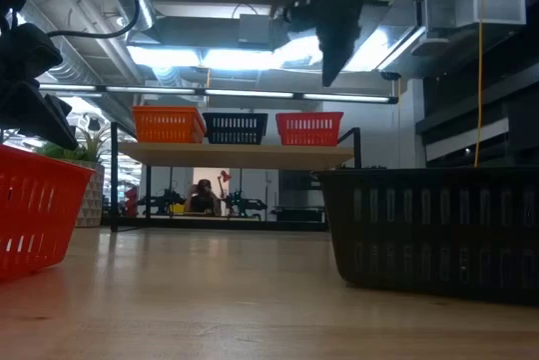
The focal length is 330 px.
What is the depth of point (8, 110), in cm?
34.5
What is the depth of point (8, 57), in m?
0.353
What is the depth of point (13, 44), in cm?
35.3
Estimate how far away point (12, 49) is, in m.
0.353
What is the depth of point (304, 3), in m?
0.503
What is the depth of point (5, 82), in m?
0.337
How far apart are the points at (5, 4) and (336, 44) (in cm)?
44.4
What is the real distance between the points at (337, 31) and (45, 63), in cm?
40.3
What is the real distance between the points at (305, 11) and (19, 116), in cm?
42.8
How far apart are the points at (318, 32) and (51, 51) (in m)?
0.369
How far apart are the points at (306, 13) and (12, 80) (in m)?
0.423
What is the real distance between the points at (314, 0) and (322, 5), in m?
0.071
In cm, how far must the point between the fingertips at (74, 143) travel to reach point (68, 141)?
0.9
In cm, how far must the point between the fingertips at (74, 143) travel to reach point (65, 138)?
1.2
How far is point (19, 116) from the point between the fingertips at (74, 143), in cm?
6.1
